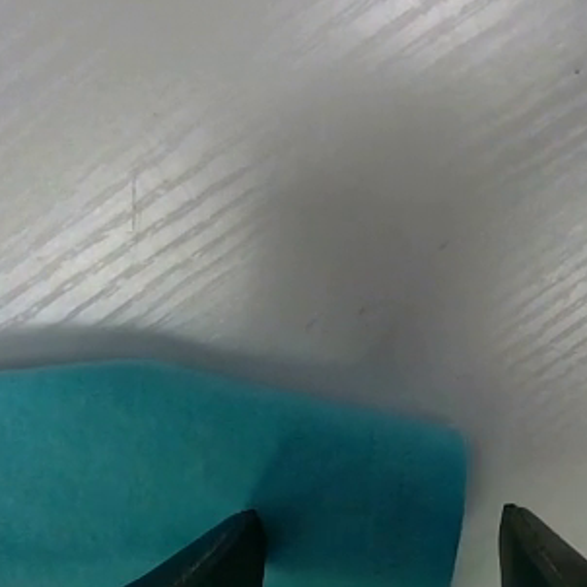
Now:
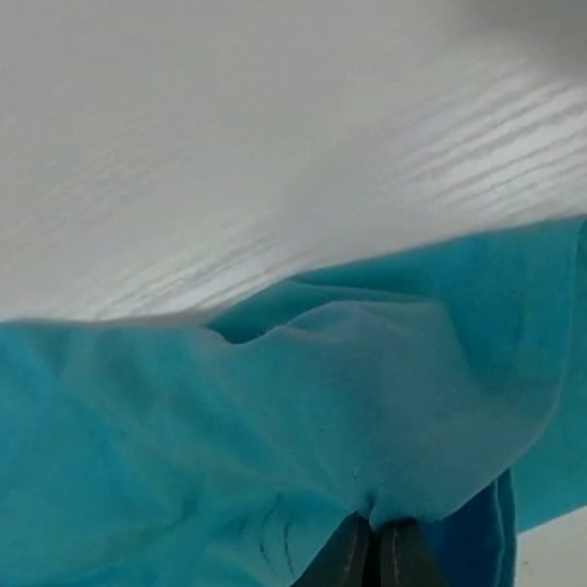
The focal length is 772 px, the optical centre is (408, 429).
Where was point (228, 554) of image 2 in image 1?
out of view
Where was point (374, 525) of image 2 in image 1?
on the gripper
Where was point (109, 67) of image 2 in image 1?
out of view
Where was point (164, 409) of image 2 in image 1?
out of view
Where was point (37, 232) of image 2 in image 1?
out of view
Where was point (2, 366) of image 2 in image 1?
out of view
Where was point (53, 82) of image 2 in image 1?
out of view
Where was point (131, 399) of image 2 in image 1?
out of view
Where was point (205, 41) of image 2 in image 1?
out of view
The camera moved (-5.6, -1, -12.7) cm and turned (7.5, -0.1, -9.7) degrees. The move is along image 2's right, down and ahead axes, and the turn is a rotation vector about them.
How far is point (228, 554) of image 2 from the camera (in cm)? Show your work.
Same point in image 1: out of view, so can't triangulate
Depth ≈ 28.0 cm
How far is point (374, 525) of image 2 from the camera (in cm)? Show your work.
Same point in image 1: it moves with the camera, so can't triangulate
Depth ≈ 14.0 cm
